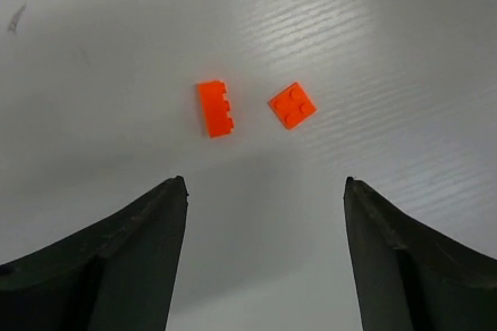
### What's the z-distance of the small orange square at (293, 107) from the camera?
It's roughly 8.0 inches from the lens.

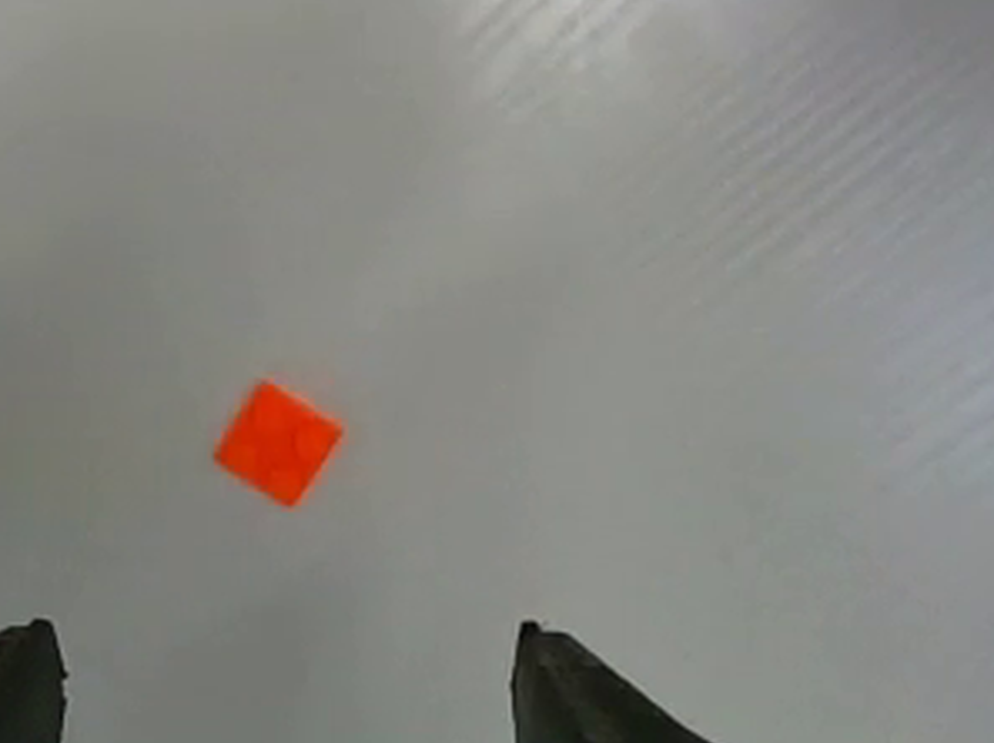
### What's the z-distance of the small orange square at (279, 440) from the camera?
It's roughly 8.6 inches from the lens.

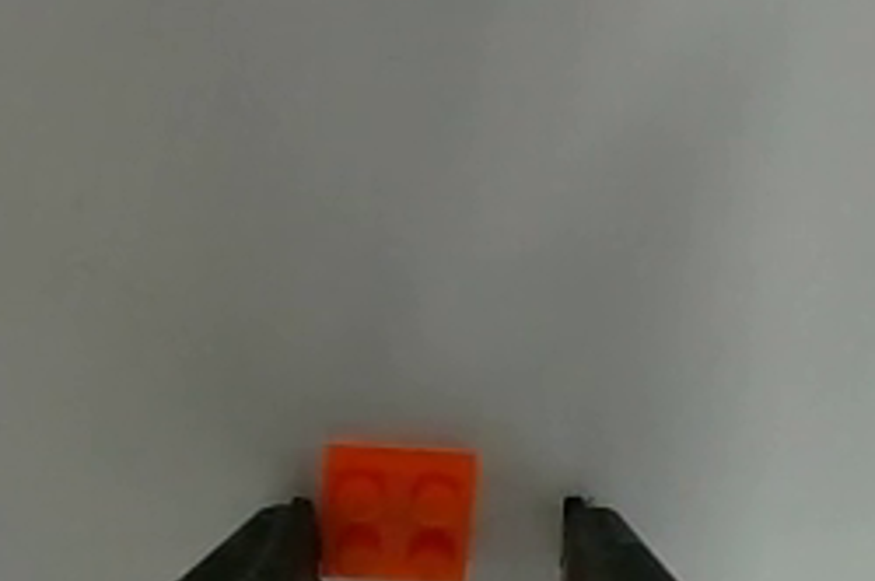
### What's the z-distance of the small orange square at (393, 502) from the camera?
It's roughly 5.8 inches from the lens.

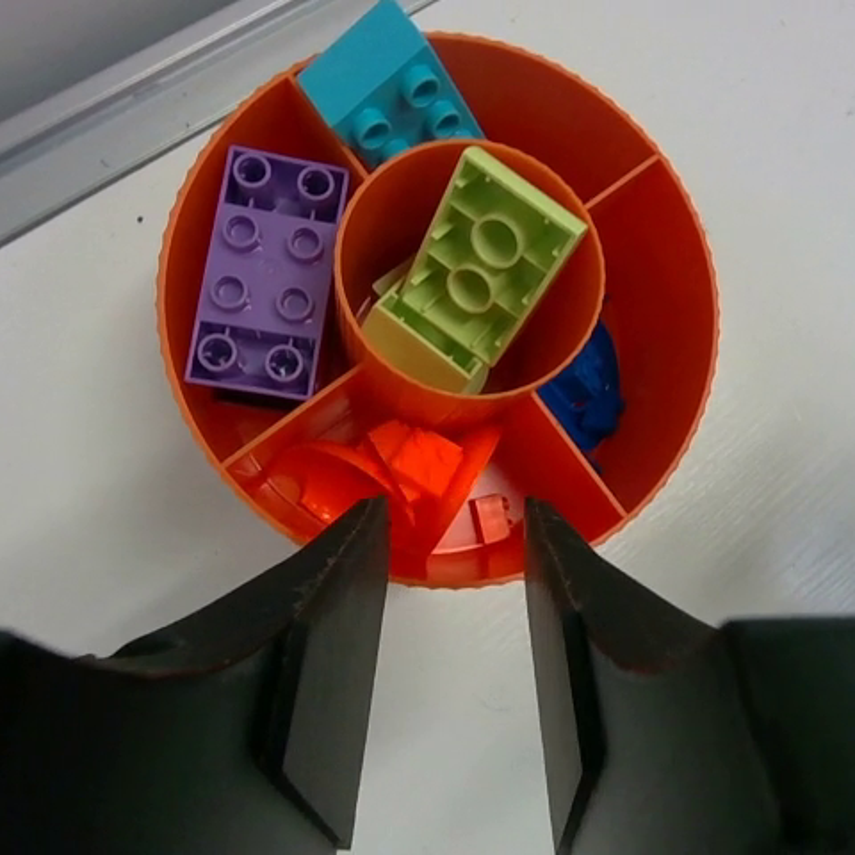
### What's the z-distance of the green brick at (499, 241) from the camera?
It's roughly 6.5 inches from the lens.

